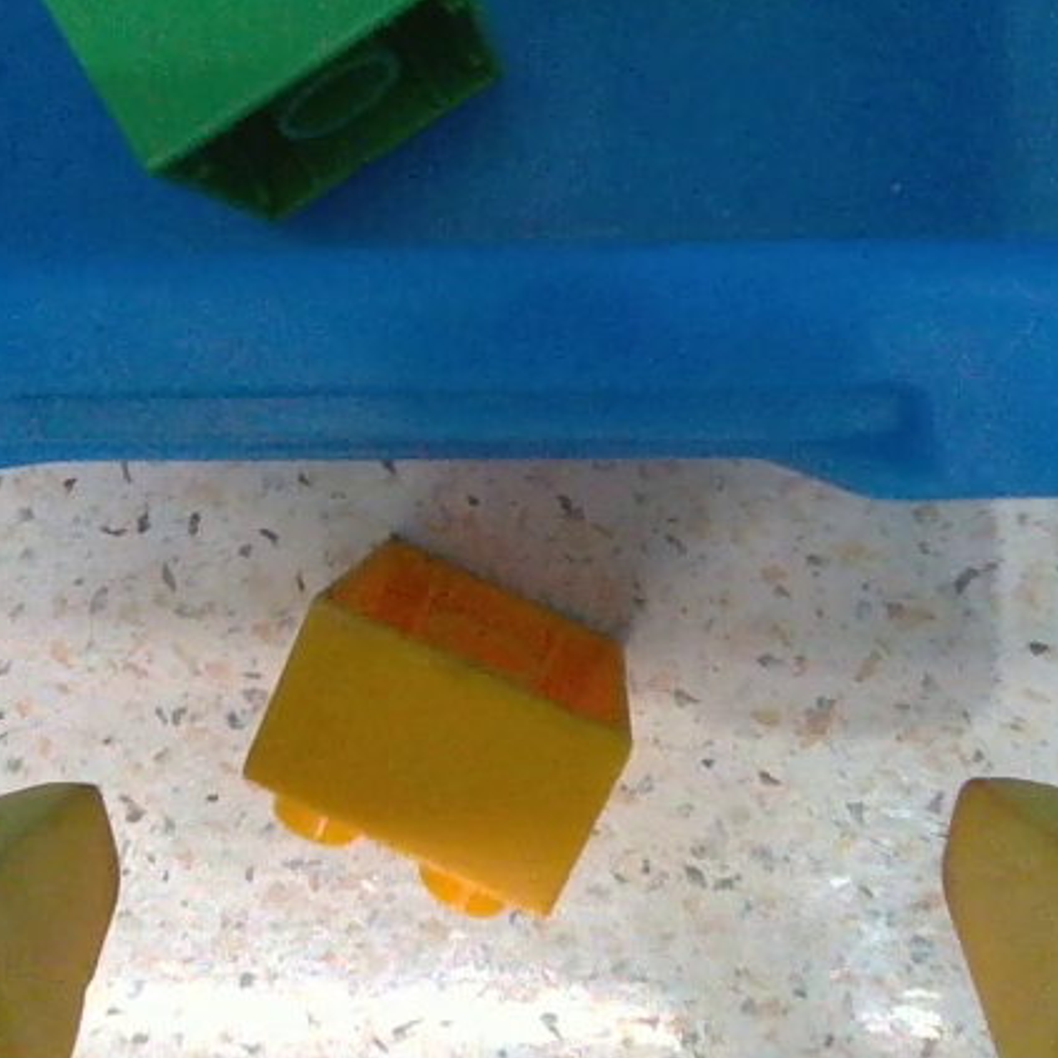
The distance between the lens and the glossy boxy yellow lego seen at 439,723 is 3 inches.
